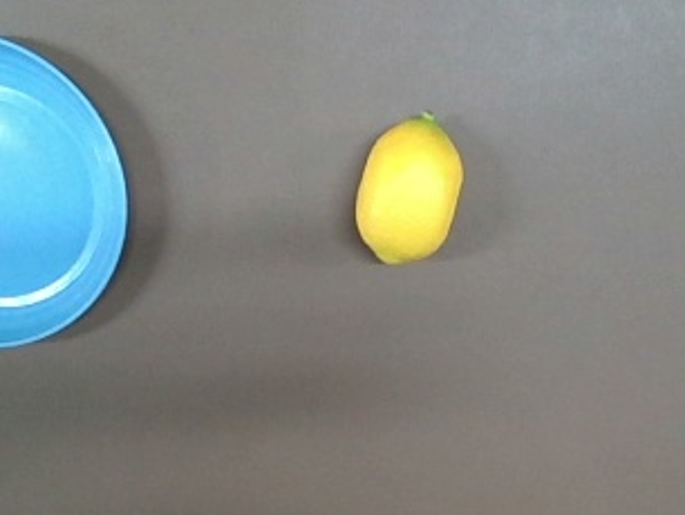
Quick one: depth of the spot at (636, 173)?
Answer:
The camera is 21.5 in from the spot at (636, 173).
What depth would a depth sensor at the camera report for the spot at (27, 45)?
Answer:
Its depth is about 22.8 in.
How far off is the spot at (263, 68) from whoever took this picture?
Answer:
It's about 22.2 in away.
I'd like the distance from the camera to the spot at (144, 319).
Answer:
23.7 in from the camera.
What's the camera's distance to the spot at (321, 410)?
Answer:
That's 23.6 in.
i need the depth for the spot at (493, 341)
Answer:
22.7 in, roughly.
